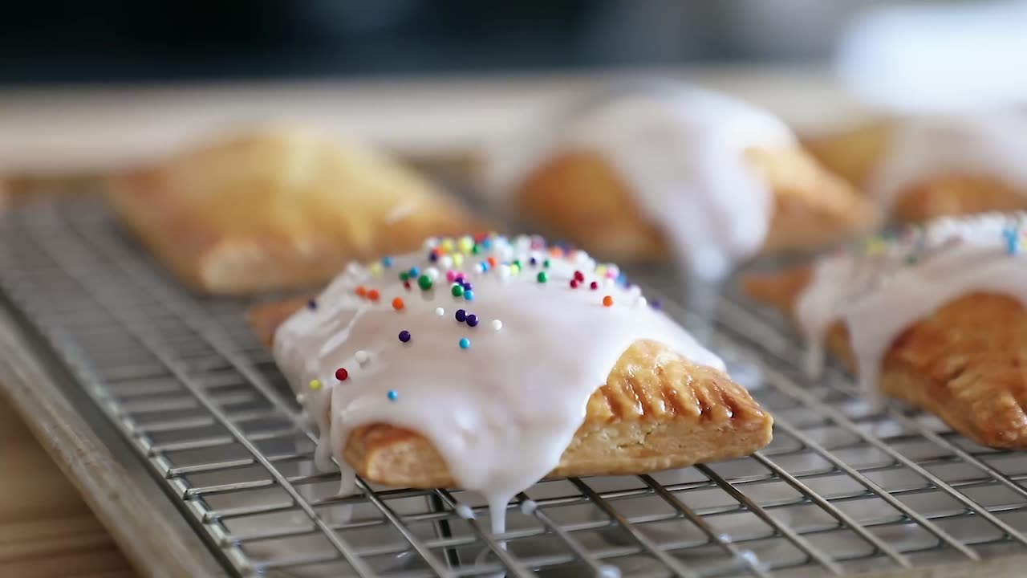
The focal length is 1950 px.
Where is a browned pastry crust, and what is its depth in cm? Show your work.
Position in the image: (611, 429)
Endpoints: (266, 343), (771, 421)
Span in the image = √((771 − 266)² + (421 − 343)²) = 511 px
Physical span ≈ 9.5 cm
Distance = focal length × physical span / span in the image = 1950 × 9.5 / 511 = 36.3 cm
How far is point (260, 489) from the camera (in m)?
0.36
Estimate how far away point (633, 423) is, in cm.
36.1
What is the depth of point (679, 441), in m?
0.36
